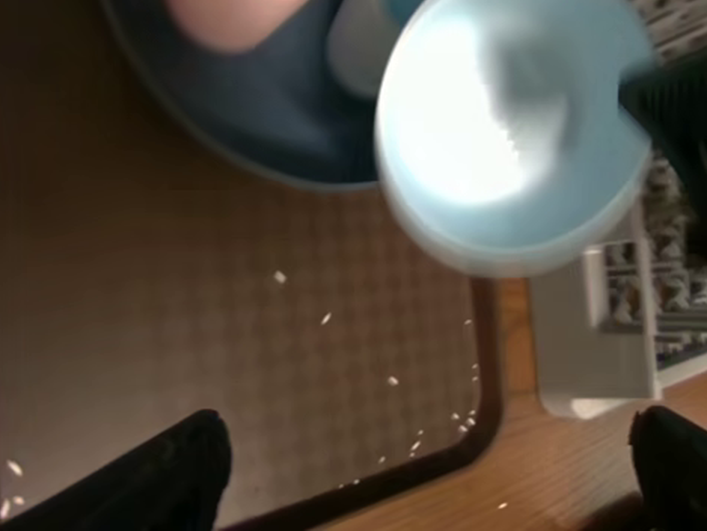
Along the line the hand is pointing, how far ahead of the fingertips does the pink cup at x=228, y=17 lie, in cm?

around 18.6 centimetres

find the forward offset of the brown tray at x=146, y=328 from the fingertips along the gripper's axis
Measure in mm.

around 131 millimetres

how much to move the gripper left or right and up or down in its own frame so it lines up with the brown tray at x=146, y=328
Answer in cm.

left by 13.9 centimetres, then down by 6.5 centimetres

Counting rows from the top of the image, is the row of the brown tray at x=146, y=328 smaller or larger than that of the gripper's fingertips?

smaller

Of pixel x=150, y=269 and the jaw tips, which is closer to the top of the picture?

pixel x=150, y=269

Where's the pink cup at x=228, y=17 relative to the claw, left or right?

left

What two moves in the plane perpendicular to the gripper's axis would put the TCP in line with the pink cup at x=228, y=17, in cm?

left by 9.3 centimetres, then up by 7.4 centimetres

